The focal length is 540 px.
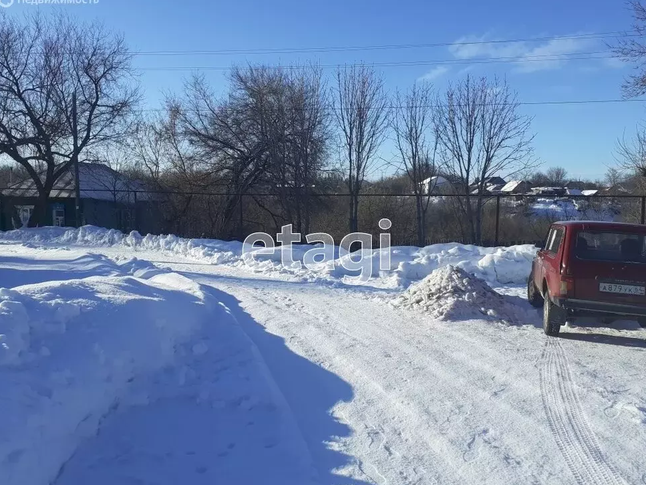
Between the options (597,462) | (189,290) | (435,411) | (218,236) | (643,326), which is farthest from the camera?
(218,236)

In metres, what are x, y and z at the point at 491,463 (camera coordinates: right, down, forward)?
(1.29, 1.69, 4.13)

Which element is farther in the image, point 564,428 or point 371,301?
point 371,301

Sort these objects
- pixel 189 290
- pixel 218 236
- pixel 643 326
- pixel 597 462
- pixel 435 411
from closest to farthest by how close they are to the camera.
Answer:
pixel 597 462, pixel 435 411, pixel 643 326, pixel 189 290, pixel 218 236

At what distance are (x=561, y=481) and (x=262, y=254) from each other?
485 inches

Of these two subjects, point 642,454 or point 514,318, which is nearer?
point 642,454

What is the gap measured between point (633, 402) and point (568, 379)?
764mm

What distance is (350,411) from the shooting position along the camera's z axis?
5070mm

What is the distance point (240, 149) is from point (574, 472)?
2201 cm

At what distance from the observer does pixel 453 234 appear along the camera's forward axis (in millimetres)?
20570

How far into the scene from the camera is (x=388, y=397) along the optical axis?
5.42m

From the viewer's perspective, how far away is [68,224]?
2862cm

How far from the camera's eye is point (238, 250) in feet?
56.9

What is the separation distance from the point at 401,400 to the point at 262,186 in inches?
769

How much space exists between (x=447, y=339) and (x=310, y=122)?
1539 cm

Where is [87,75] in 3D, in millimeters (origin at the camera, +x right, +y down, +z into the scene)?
(-11930, -8466, 27030)

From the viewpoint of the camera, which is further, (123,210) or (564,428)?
(123,210)

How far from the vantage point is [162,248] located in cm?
1910

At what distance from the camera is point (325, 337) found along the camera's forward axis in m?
7.68

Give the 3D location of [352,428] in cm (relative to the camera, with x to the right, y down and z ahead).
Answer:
(26, 163, 472)

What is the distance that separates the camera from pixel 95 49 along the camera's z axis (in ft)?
89.1

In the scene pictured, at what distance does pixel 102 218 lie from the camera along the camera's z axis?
93.8 feet

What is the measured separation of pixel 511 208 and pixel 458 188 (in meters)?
2.14
